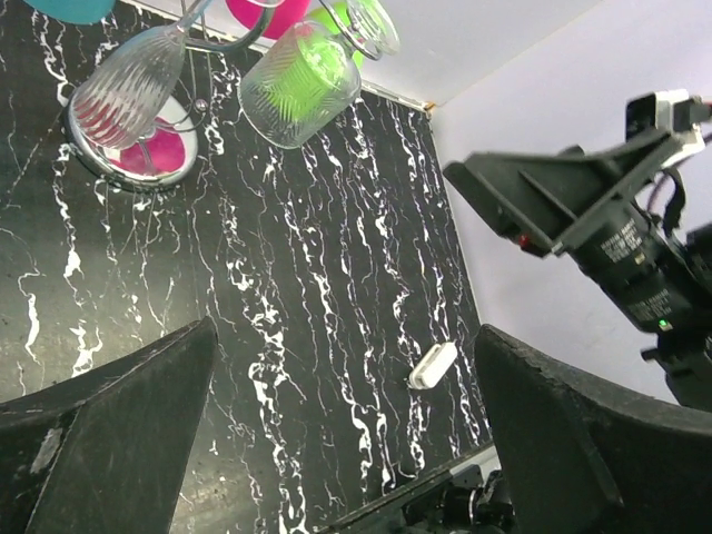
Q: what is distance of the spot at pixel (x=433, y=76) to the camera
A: 921 millimetres
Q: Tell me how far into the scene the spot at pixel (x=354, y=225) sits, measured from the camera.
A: 726 millimetres
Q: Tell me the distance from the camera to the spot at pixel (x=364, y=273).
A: 711 millimetres
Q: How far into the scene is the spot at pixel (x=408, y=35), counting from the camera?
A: 790 millimetres
